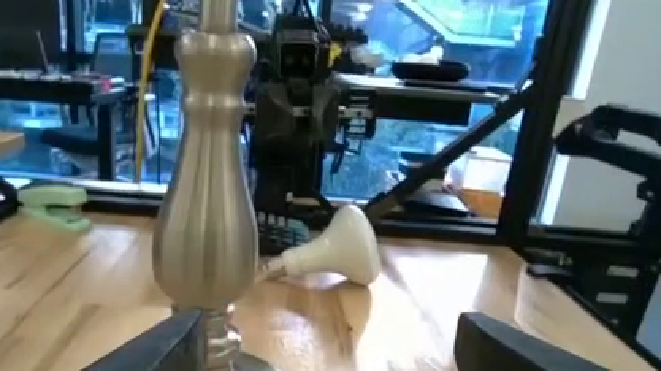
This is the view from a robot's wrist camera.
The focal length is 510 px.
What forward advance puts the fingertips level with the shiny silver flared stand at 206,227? 6.2 in.
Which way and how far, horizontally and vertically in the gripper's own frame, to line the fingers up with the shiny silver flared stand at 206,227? 1.8 in to the left / 1.1 in down.
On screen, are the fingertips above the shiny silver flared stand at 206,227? No.
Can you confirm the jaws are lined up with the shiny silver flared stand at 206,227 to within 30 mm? No.
